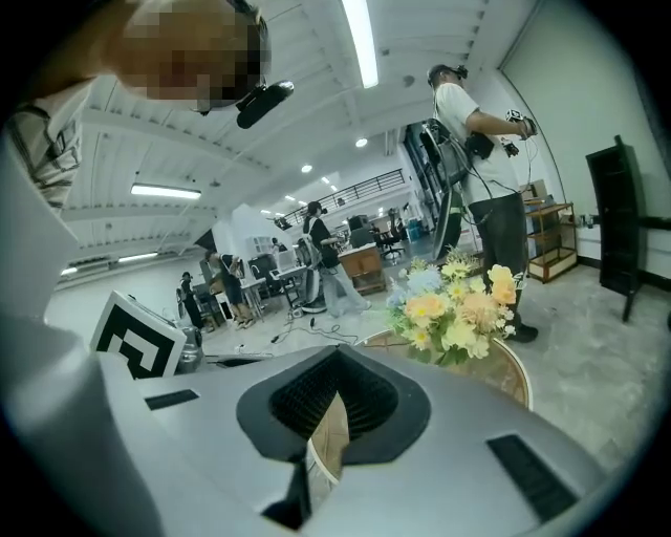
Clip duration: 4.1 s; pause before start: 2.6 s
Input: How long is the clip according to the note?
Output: The clip lasts 4.1 s.
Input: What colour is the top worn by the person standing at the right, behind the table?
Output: White
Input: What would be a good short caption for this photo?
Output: A fisheye view of a bright workspace with several people and a bunch of pastel flowers on a round table.
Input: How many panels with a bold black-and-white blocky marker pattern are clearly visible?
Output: One
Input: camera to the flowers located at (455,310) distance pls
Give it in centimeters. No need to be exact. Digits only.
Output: 20
